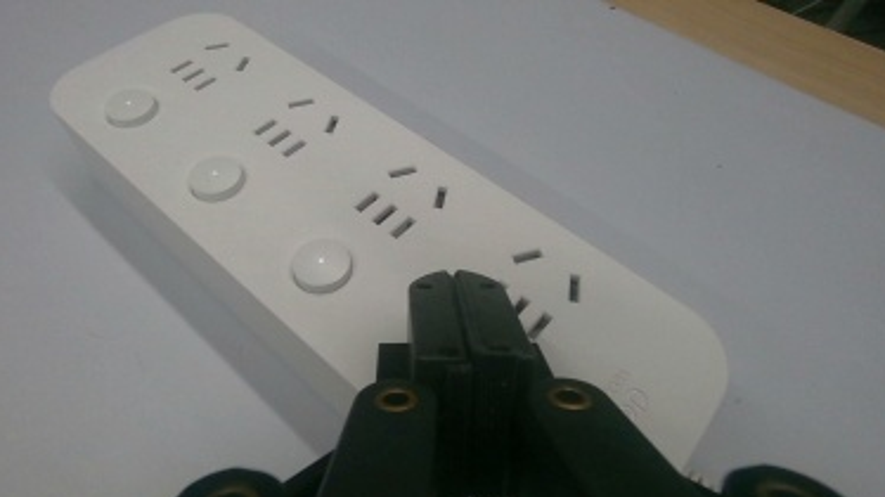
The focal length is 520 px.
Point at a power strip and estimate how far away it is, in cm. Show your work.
Location: (308, 207)
Endpoints: (305, 375), (445, 155)
Apparent size = √((445 − 305)² + (375 − 155)²) = 261 px
True size ≈ 7.0 cm
Distance = focal length × true size ÷ apparent size = 520 × 7.0 ÷ 261 = 13.9 cm
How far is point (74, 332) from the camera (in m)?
0.15
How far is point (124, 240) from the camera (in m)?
0.17
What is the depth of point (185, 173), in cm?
14.0
